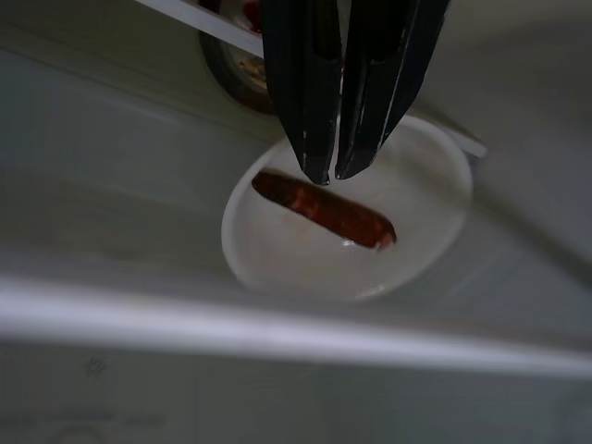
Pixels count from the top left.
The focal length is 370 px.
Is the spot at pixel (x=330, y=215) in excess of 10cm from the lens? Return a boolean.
true
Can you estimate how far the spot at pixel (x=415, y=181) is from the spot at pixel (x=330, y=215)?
5.7cm
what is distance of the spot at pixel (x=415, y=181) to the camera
23.0cm
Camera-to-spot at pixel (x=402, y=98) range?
7.4cm
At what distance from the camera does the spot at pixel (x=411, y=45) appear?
6.5cm
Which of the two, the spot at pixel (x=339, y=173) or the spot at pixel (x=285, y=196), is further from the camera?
the spot at pixel (x=285, y=196)
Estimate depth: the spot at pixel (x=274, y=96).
7.5cm
